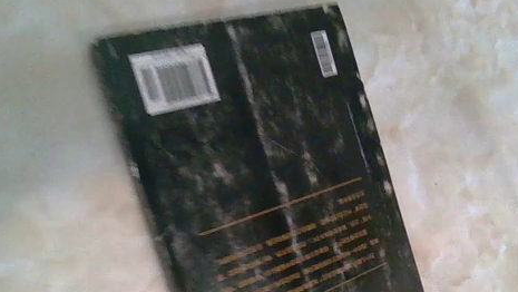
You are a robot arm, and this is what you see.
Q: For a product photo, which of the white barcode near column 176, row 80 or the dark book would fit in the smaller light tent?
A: the white barcode
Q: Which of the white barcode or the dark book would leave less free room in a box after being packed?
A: the dark book
